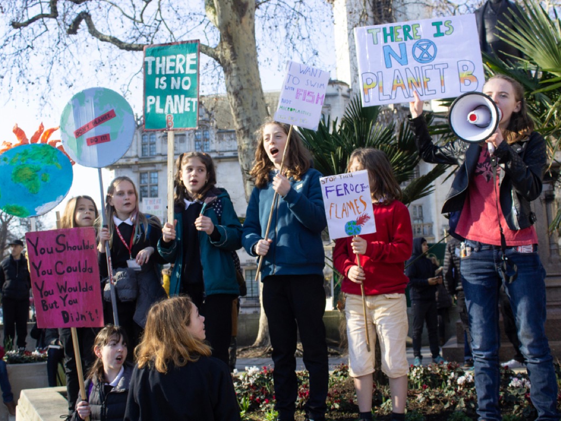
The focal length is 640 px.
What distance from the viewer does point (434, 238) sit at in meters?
43.7

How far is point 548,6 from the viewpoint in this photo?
1371 centimetres

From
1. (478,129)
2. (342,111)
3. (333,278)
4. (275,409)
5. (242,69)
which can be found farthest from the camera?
(342,111)

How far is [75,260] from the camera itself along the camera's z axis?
4.39 meters

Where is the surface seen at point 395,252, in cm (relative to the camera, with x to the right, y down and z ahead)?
(74, 27, 412)

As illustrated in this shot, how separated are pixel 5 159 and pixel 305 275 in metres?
2.76

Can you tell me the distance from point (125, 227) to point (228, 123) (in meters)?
33.0

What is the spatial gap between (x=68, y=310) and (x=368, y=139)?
3.05 meters

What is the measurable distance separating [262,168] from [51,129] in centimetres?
227

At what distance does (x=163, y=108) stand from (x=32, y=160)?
49.0 inches

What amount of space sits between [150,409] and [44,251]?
1.86 meters

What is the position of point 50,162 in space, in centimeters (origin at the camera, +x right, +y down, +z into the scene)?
(-191, -40, 533)

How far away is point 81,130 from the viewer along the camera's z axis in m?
5.15

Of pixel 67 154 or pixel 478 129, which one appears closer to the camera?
pixel 478 129

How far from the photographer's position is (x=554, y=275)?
8.21 meters

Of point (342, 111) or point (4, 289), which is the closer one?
point (4, 289)

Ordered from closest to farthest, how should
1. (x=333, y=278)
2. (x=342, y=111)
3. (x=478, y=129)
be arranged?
(x=478, y=129)
(x=333, y=278)
(x=342, y=111)

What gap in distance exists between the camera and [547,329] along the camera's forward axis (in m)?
7.58

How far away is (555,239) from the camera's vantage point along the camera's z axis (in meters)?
11.2

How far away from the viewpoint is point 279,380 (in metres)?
4.24

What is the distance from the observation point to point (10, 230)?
41.5 metres

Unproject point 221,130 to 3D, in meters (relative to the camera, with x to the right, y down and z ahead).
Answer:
(-3.30, -4.47, 36.03)

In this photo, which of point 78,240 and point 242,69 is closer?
point 78,240
